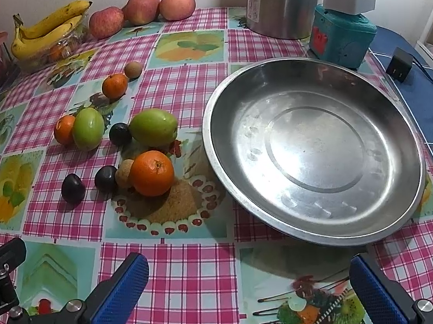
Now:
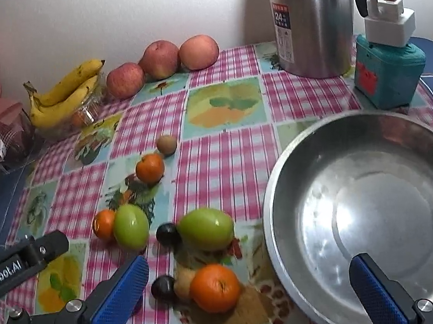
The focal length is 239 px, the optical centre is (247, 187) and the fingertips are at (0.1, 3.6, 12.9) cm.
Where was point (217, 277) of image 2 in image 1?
[155, 159]
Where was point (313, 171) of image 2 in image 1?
[254, 97]
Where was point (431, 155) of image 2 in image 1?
[368, 103]
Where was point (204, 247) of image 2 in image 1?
[149, 142]
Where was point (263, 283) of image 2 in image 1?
[196, 178]
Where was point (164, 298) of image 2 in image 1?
[105, 187]
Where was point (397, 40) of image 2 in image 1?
[349, 8]
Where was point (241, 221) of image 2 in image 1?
[185, 128]
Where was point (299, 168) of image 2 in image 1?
[241, 92]
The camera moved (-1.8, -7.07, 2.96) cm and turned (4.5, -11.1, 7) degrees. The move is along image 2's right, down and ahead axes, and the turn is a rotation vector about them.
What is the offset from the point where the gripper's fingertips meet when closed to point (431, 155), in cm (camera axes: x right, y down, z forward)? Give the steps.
In image 1: (368, 103)
Lens distortion: too large to triangulate
Depth ~ 20.6 cm
Right of the camera ~ 20.5 cm
Down from the camera ~ -3.6 cm
Offset = (right, down, depth) - fingertips = (20.5, -3.6, 20.6) - (0.1, 3.6, 12.9) = (20.4, -7.2, 7.7) cm
Between the fingers? no
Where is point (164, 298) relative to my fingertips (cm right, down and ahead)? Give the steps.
In image 1: (105, 187)
Lens distortion: too large to triangulate
Depth ~ 18.8 cm
Right of the camera ~ -7.4 cm
Down from the camera ~ 10.0 cm
Offset = (right, down, depth) - fingertips = (-7.4, 10.0, 18.8) - (0.1, 3.6, 12.9) = (-7.5, 6.4, 5.9) cm
Between the fingers? no
